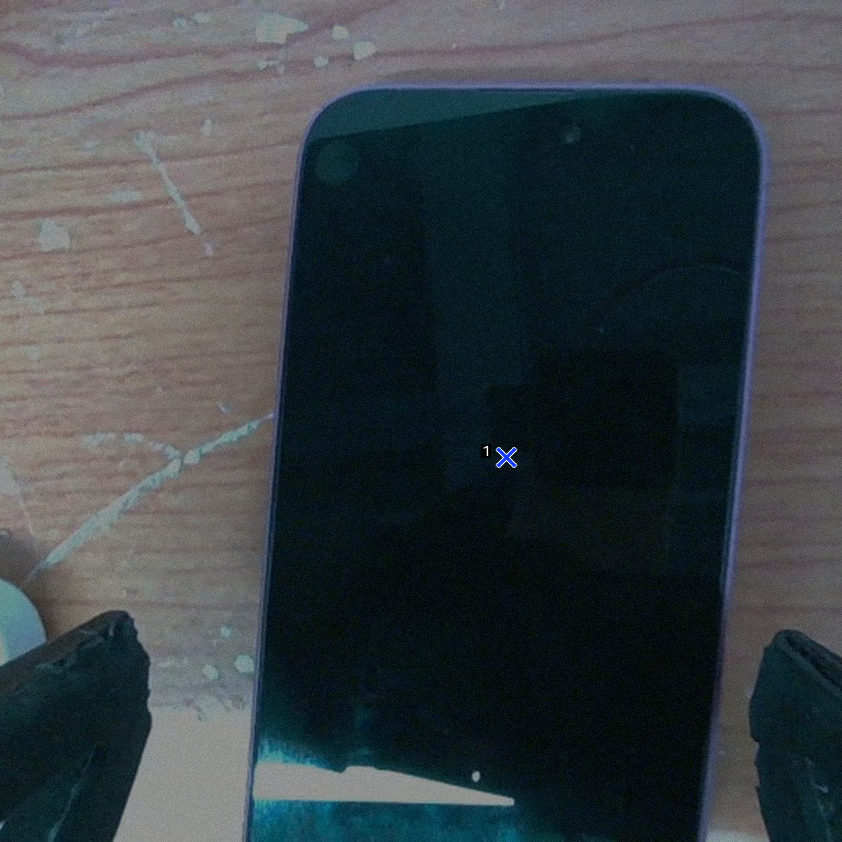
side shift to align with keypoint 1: right by 0.8 cm
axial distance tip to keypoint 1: 1.9 cm
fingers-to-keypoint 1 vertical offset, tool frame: up by 2.0 cm
